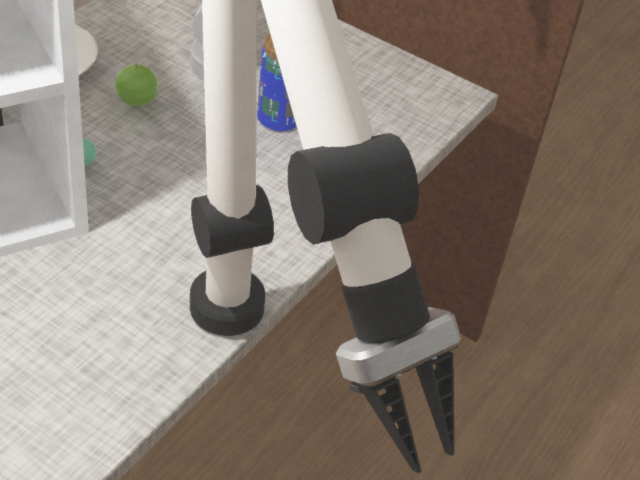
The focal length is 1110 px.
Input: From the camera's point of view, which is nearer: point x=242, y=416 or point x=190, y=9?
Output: point x=190, y=9
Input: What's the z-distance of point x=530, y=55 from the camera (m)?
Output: ~2.02m
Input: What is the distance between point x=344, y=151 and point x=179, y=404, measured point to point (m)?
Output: ~0.57m
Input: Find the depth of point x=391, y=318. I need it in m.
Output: ~0.84m
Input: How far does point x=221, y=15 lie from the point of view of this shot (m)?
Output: ~1.11m
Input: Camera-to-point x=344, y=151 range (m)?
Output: ~0.82m
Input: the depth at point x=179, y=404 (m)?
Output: ~1.29m
